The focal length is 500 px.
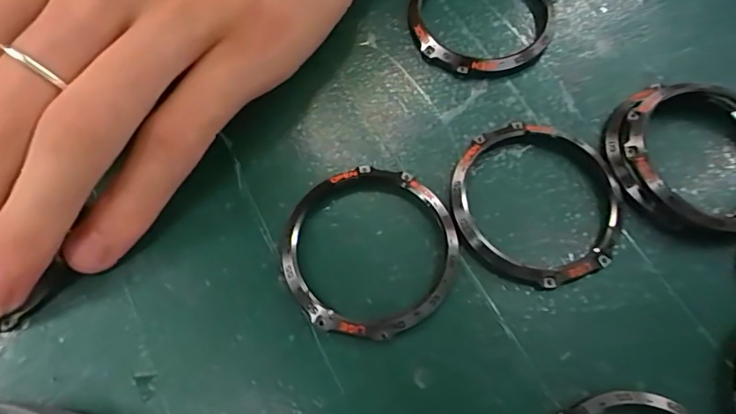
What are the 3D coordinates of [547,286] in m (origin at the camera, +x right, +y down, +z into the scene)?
(0.047, 0.021, 0.132)

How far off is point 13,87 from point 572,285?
0.144 metres

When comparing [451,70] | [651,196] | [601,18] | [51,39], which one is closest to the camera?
[51,39]

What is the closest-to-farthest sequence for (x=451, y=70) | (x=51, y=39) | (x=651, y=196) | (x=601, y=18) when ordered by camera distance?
(x=51, y=39)
(x=651, y=196)
(x=451, y=70)
(x=601, y=18)

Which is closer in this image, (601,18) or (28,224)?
(28,224)

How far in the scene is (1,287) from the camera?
122 millimetres

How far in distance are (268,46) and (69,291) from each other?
0.085 m

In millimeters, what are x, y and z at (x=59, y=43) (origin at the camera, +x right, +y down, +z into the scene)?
(-72, -38, 117)

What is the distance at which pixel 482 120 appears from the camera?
0.497 ft

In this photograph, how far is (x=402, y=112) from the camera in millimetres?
155

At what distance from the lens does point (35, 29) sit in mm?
117

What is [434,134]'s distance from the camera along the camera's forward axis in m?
0.152

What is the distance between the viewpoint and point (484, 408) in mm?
123

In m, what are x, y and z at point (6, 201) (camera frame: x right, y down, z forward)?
(-0.085, -0.001, 0.117)

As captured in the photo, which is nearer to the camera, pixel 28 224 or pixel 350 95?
pixel 28 224

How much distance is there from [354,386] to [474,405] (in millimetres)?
30

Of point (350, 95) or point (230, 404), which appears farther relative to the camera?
point (350, 95)

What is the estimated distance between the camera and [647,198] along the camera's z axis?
0.452 feet

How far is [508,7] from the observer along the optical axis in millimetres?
164

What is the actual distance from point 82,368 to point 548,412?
4.61 inches

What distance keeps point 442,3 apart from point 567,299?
10.4 centimetres

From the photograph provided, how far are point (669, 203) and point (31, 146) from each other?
161mm

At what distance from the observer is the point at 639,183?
5.45 inches
